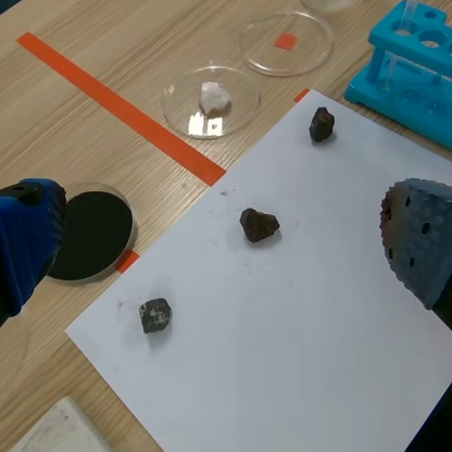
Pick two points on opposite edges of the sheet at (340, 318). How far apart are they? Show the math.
Actual size: about 21.0 cm
Endpoints: (212, 187), (431, 411)
Size in pixels = sqrt((431 - 212)^2 + (411 - 187)^2) = 313 px
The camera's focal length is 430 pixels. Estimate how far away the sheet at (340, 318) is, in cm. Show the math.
Depth = focal length * actual size / size in pixels = 430 * 21.0 / 313 = 28.8 cm
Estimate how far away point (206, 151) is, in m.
0.374
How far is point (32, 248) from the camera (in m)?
0.098
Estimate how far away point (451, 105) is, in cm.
34.2
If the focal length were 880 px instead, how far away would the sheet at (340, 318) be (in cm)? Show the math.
Depth = focal length * actual size / size in pixels = 880 * 21.0 / 313 = 59.0 cm
